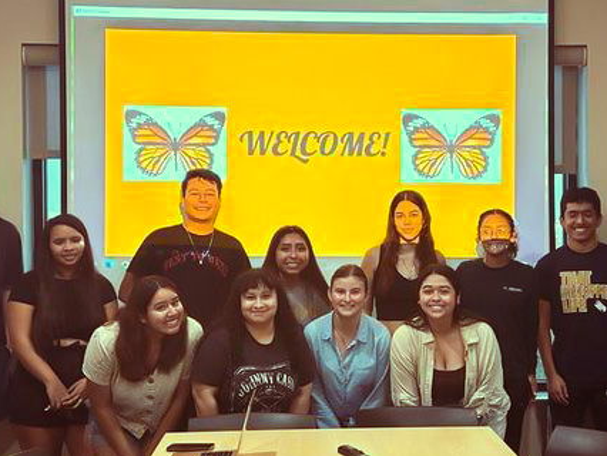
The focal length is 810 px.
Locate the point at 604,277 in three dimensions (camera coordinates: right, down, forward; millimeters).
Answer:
(1567, 256, 4170)

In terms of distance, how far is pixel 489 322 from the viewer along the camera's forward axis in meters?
4.09

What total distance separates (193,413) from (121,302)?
2.93ft

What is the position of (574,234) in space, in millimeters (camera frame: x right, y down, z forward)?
(1422, 34, 4206)

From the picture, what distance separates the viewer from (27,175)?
470 cm

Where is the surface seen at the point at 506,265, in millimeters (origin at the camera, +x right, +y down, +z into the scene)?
(1061, 197, 4210)

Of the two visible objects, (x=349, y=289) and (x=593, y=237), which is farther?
(x=593, y=237)

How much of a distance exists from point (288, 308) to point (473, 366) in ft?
2.74

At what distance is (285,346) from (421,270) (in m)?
1.03

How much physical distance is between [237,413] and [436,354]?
2.90 ft

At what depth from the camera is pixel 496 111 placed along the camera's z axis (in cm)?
459

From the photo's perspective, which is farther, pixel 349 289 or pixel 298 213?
pixel 298 213

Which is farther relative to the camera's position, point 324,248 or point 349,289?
point 324,248

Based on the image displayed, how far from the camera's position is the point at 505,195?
457 centimetres

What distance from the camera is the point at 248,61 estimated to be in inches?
181

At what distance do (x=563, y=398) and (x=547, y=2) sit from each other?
2.21m

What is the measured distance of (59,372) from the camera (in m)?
3.98

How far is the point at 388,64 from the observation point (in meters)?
4.59

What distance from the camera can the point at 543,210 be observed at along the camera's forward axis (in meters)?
4.55

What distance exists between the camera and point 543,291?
4.25 meters

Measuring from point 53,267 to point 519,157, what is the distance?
257cm
